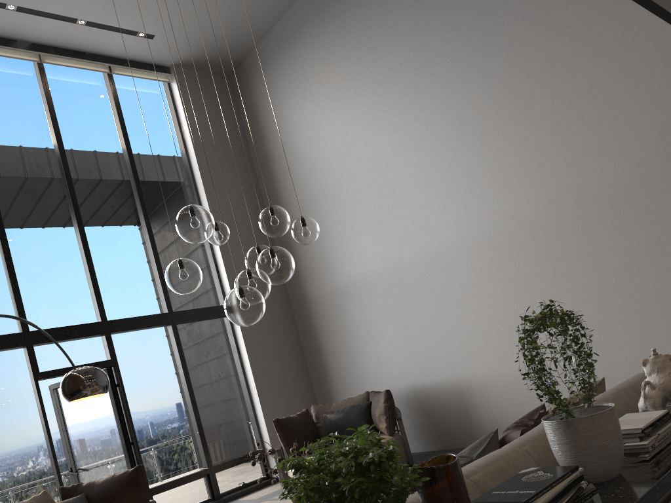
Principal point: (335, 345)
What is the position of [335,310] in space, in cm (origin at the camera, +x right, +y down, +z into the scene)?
(0, -46, 778)

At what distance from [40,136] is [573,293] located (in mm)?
6287

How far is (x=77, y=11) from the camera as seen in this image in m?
6.54

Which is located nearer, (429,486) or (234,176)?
(429,486)

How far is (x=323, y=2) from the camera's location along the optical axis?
23.1 ft

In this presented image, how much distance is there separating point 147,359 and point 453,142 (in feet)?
14.5

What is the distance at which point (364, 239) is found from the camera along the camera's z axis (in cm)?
718

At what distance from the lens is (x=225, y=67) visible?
27.6ft

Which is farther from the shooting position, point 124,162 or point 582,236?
point 124,162

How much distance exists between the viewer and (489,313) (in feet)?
19.9

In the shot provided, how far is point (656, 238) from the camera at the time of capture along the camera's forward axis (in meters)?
4.78

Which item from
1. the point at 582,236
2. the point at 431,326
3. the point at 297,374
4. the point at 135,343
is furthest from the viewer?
the point at 297,374

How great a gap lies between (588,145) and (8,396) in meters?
6.23

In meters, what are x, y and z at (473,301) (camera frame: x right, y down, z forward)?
(1.48, -0.47, 6.17)

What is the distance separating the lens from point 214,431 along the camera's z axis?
24.7 feet

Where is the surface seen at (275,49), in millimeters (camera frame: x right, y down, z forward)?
(-815, -4019, 7800)

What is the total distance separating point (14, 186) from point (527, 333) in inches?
264

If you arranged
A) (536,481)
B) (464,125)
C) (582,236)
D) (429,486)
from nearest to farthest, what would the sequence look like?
(429,486), (536,481), (582,236), (464,125)

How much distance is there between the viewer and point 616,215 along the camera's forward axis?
4974 mm

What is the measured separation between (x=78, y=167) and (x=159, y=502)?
422 centimetres

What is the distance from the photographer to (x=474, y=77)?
5741mm

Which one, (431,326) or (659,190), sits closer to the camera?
(659,190)

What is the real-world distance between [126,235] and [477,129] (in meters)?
4.44
